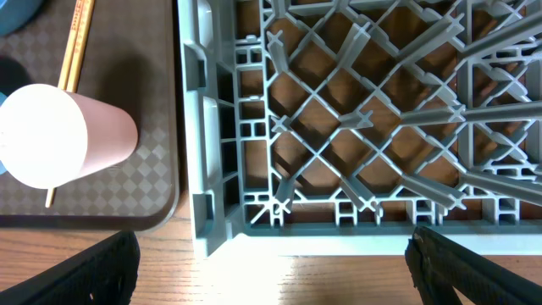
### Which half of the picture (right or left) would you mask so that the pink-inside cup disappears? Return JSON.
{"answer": "left"}

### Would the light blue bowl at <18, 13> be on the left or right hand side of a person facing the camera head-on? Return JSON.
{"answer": "right"}

